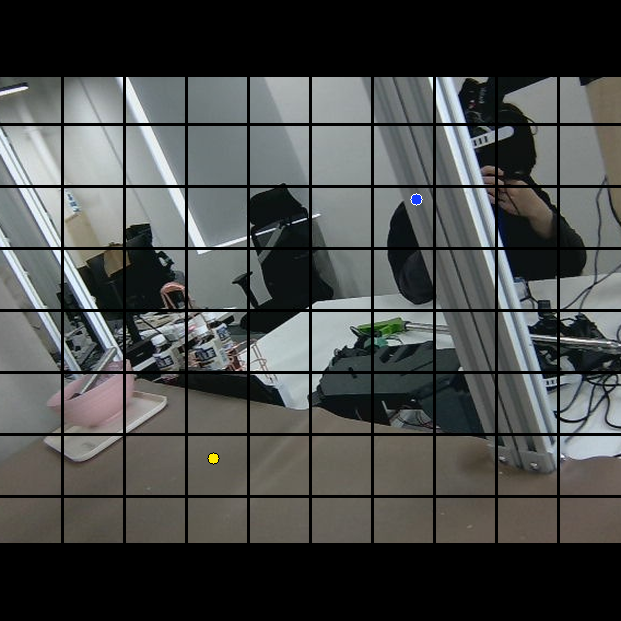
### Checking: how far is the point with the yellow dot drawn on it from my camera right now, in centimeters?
About 79.1 cm from the camera.

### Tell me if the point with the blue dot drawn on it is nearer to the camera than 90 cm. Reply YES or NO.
YES

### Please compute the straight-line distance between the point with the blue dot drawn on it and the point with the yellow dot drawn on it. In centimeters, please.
Roughly 54.1 cm.

